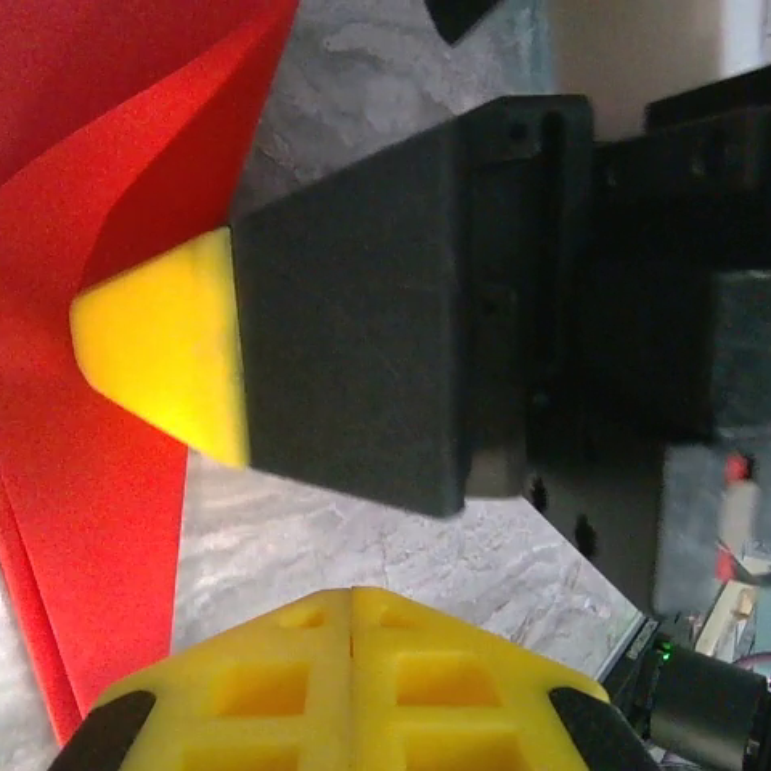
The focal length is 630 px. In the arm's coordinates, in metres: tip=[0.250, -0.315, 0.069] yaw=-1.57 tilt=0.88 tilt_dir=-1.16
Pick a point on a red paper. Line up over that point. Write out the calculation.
Red paper: pixel (60, 140)
Spot straight below the gripper: (150, 534)
Offset right in the image ≈ -0.015 m
Offset up in the image ≈ 0.075 m
Image right, in the arm's axes = (cos(yaw), sin(yaw)) = (cos(-1.57), sin(-1.57)) = (0.001, -1.000)
Image up, in the arm's axes = (-sin(yaw), cos(yaw)) = (1.000, 0.001)
Move = offset right × image right + offset up × image up = -0.015 × (0.001, -1.000) + 0.075 × (1.000, 0.001) = (0.075, 0.015) m
Target = tip + move = (0.250, -0.315) + (0.075, 0.015) = (0.325, -0.300) m
Distance to move = √(0.075² + 0.015²) = 0.076 m
Already lined up (within 0.02 m)? 0.076 ≥ 0.02, so no
